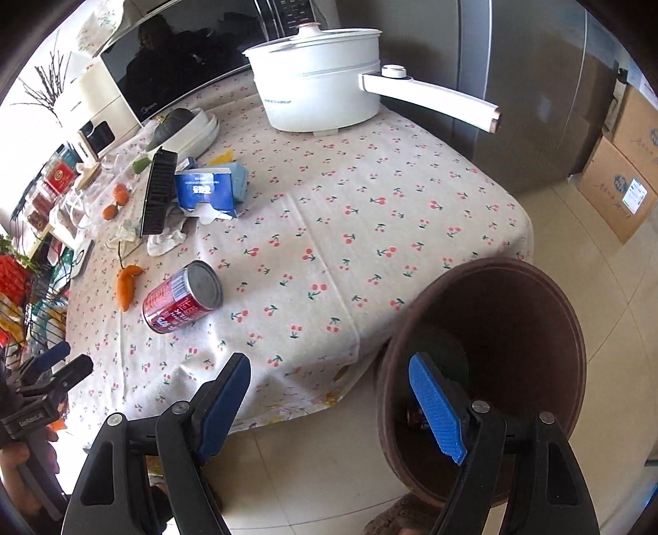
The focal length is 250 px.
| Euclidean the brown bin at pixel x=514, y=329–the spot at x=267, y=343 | 31.8 cm |
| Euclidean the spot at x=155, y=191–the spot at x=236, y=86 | 39.9 cm |
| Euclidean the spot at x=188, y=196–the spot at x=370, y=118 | 33.7 cm |
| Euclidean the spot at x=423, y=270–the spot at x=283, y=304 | 13.3 cm |
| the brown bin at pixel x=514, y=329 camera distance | 28.1 cm |
